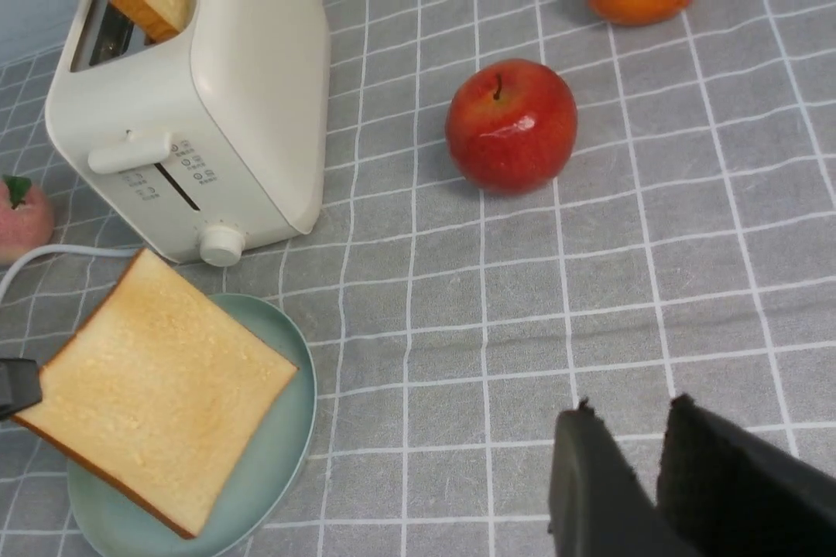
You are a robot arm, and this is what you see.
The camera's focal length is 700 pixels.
Which side of the glossy red apple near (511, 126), right or left as the camera sees it, would you poke so that it slides closer to the fuzzy pink peach?
Answer:
right
To drag a cursor across this photo from the fuzzy pink peach to the glossy red apple, which way would you move the mouse, left or right?
Answer:
right
If the camera panned right, would the plate near (125, 532)'s distance from the centre of the view grow?
Answer:
yes
If y counts upward from the bottom of the image, does max(y of the fuzzy pink peach, y of the glossy red apple) equal the y of the fuzzy pink peach?
Answer:
no
If paint floods the photo upward from the bottom, does the glossy red apple stay clear of it longer than the fuzzy pink peach?
Answer:
yes
